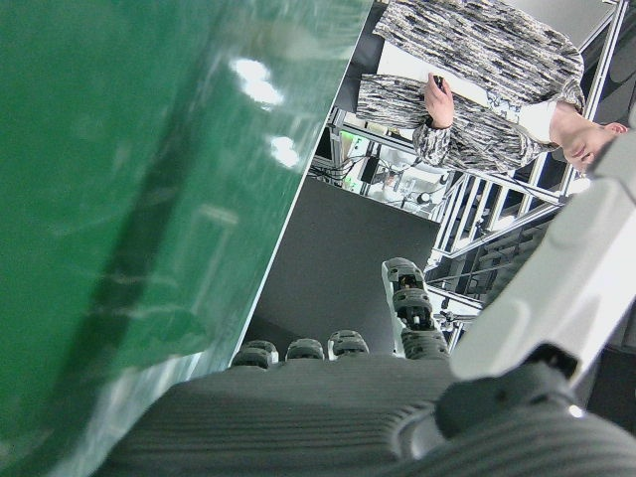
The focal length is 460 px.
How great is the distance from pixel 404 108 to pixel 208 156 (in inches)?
54.41

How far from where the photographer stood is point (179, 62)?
0.107m

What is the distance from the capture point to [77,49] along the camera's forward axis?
76 millimetres

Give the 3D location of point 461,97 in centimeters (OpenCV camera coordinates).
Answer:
(43.3, -43.9, 140.3)

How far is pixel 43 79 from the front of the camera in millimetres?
72

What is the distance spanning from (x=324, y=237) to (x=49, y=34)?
0.554 m

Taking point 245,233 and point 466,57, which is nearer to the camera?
point 245,233

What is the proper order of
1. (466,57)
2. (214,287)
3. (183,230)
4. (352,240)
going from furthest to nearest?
(466,57) > (352,240) > (214,287) > (183,230)

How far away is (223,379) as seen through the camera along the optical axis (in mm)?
108

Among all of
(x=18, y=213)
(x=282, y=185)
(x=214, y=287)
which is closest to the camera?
(x=18, y=213)

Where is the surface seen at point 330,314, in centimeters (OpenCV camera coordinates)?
(1.5, 9.8, 62.5)

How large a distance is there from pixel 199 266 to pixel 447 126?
1373 millimetres

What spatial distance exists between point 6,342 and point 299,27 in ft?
0.500

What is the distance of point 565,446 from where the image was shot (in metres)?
0.068

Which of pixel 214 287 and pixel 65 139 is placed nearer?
pixel 65 139

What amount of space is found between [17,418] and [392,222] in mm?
524

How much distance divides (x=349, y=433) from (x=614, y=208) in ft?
0.222

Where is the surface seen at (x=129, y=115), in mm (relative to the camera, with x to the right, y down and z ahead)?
(-40, -26, 97)

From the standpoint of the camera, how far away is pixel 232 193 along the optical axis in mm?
178

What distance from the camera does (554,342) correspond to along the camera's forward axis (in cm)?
7.9

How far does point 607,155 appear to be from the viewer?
103 mm

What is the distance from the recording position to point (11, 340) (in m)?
0.086

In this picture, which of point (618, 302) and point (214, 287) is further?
point (214, 287)
